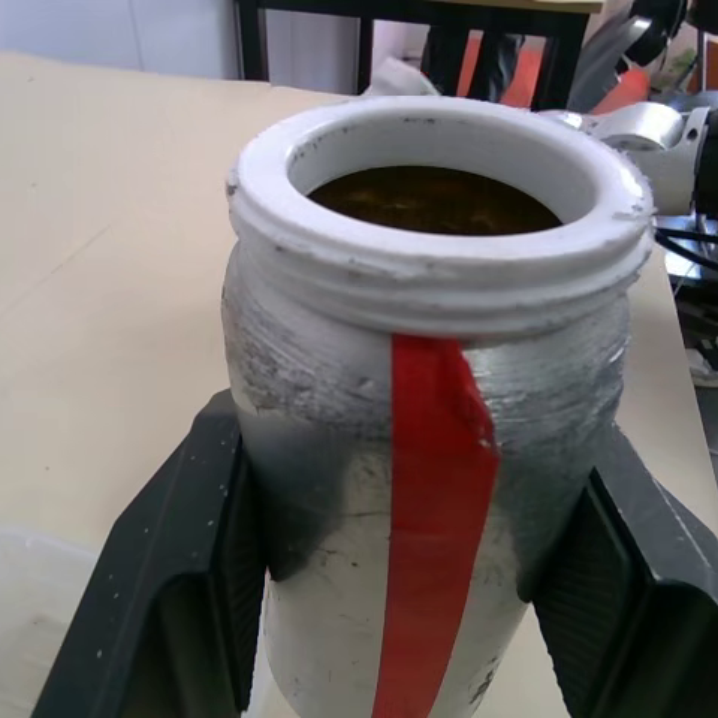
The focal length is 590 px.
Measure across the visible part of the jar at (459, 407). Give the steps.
Actual size ≈ 4.1 cm
Endpoints: (237, 407), (615, 407)
Size in the image = 615 - 237 = 378 px
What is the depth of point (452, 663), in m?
0.079
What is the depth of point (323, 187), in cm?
7.0
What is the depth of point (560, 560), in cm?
7.4
